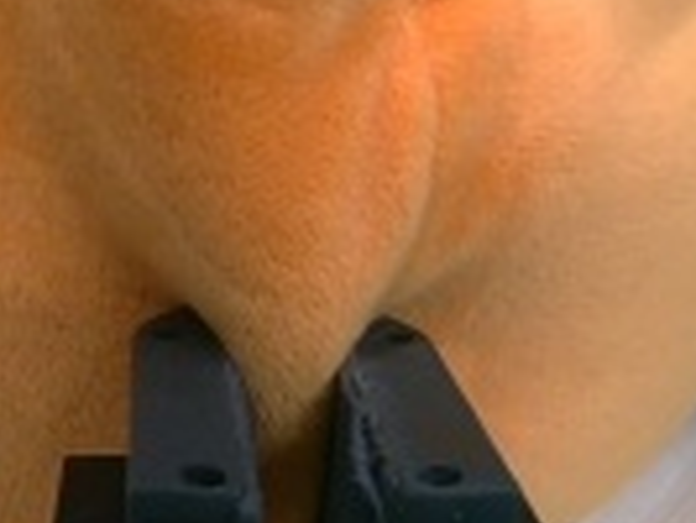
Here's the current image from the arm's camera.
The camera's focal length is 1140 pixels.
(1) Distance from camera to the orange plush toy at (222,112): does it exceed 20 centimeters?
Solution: no
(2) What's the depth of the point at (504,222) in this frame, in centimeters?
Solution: In camera coordinates, the point at (504,222) has a depth of 10.9 centimeters.
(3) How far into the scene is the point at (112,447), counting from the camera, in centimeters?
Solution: Along the camera's viewing axis, the point at (112,447) is 10.3 centimeters out.
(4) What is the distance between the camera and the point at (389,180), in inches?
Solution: Along the camera's viewing axis, the point at (389,180) is 3.9 inches out.
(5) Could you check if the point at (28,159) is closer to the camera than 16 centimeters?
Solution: yes
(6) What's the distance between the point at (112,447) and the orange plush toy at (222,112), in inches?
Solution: Measured point to point, the point at (112,447) and the orange plush toy at (222,112) are 1.3 inches apart.
